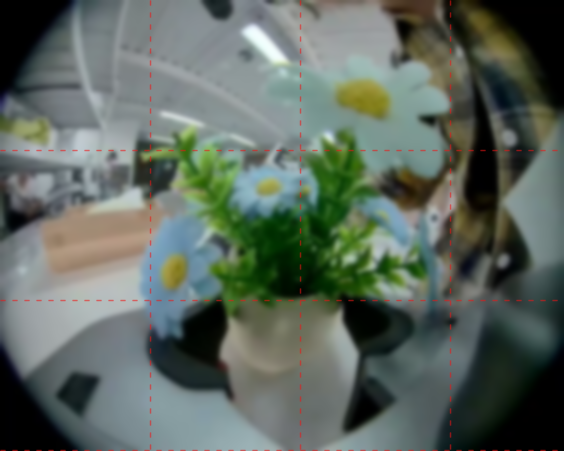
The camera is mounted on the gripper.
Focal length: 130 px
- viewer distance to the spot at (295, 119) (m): 2.99
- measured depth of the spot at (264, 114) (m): 2.91
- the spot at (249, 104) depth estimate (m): 2.51
